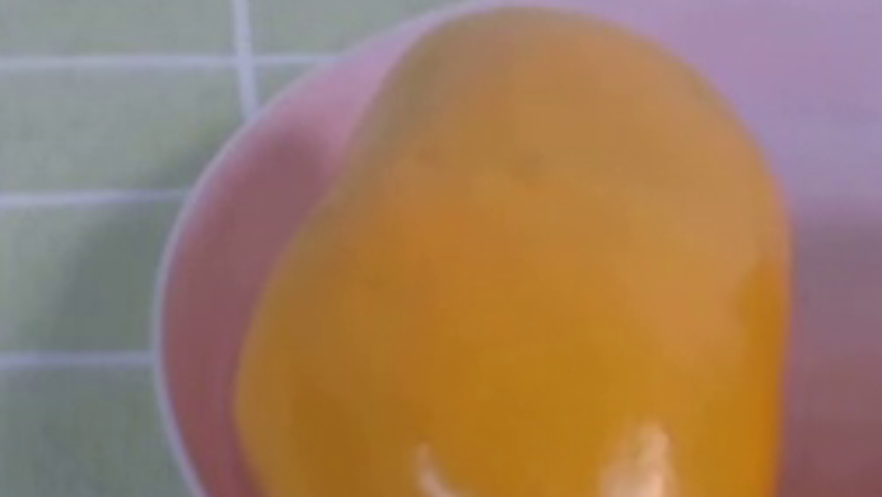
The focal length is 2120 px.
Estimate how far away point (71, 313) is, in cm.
32.4
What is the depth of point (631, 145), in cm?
25.5
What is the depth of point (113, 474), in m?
0.30
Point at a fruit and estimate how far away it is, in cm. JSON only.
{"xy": [505, 411], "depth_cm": 22.7}
